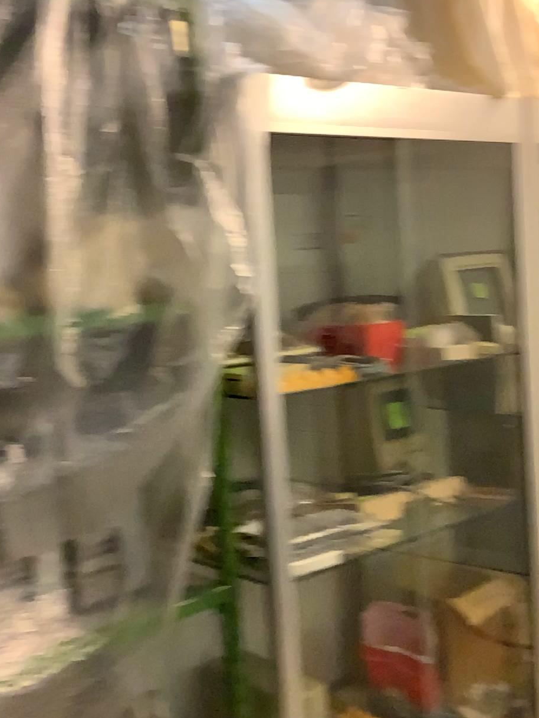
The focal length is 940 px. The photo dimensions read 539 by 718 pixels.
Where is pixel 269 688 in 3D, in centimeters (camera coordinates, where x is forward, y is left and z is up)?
(263, 0, -91)

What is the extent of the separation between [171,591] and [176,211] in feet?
2.69

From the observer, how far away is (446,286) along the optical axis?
114 inches

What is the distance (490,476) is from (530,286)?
3.48ft

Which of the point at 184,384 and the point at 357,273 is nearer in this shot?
the point at 184,384

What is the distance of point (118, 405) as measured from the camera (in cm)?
184

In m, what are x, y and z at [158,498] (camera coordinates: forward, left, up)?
(1.96, 0.23, -0.29)

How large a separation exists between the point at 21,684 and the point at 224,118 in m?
1.18

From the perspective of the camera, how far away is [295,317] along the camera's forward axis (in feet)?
9.47

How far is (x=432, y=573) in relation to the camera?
3.37 metres

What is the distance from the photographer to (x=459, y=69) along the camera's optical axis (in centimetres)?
258

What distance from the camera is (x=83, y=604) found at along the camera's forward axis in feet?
6.44

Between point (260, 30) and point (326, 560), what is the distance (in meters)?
1.19

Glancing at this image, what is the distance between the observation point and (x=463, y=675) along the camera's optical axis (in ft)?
9.58

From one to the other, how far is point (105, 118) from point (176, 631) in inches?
47.9

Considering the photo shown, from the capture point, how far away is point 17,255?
5.78 ft

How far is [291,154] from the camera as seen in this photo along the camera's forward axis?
293 centimetres

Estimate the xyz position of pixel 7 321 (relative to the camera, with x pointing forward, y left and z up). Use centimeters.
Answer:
(173, 48, 7)

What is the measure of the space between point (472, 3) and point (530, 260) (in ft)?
2.51
